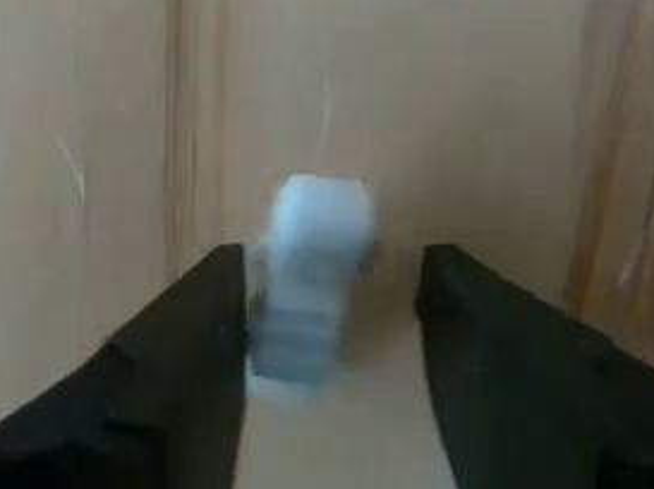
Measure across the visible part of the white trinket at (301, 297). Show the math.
True size ≈ 3.0 cm
Endpoints: (276, 385), (336, 178)
Size in the image = sqrt((336 - 276)^2 + (385 - 178)^2) = 216 px
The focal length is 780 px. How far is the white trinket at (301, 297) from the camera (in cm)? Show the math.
Depth = focal length * true size / size in the image = 780 * 3.0 / 216 = 10.8 cm
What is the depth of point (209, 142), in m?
0.111
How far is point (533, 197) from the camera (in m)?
0.102
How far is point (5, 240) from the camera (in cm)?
11.9
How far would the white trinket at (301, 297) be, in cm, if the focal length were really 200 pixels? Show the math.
Depth = focal length * true size / size in the image = 200 * 3.0 / 216 = 2.8 cm
